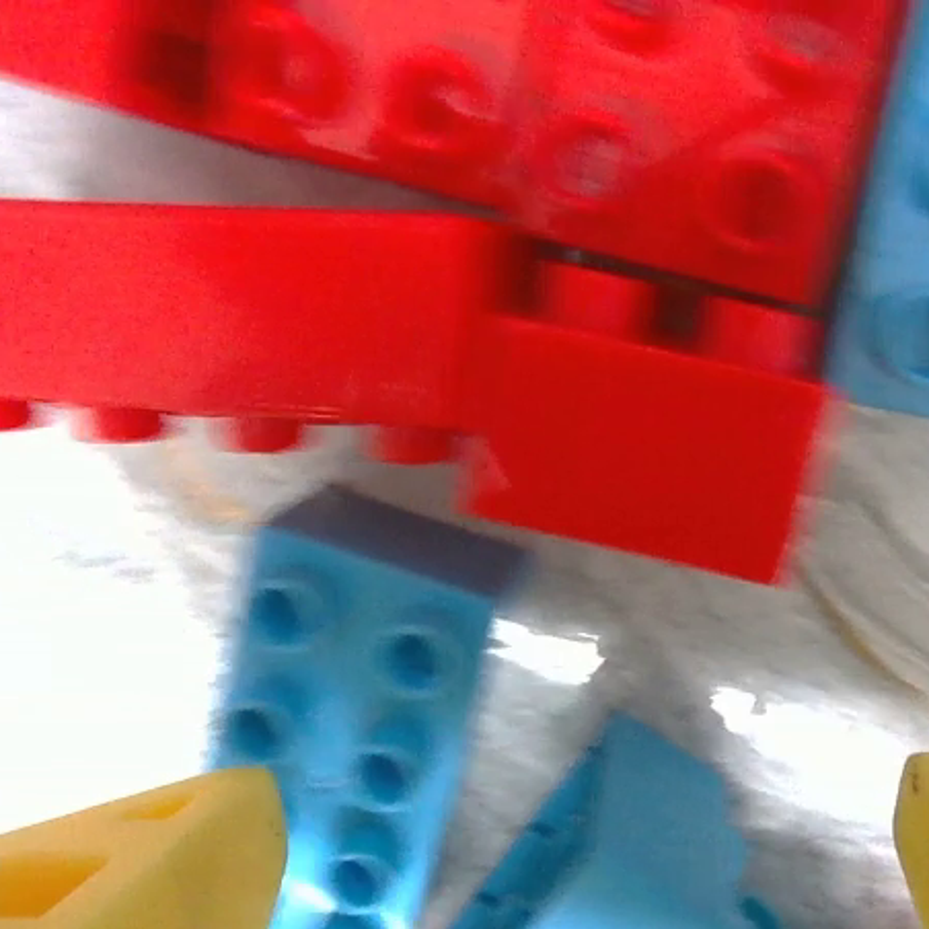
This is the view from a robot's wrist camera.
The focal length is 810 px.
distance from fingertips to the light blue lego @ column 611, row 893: 1cm
